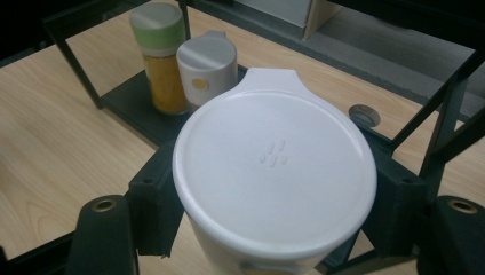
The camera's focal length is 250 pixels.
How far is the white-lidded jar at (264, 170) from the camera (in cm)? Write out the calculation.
Actual size ≈ 6.2 cm
Edges: (210, 101), (329, 252)
Apparent size = √((329 - 210)² + (252 - 101)²) = 192 px
Distance = focal length · actual size / apparent size = 250 · 6.2 / 192 = 8.1 cm
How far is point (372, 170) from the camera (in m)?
0.08
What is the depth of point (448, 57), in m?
1.64
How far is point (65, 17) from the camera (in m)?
0.31
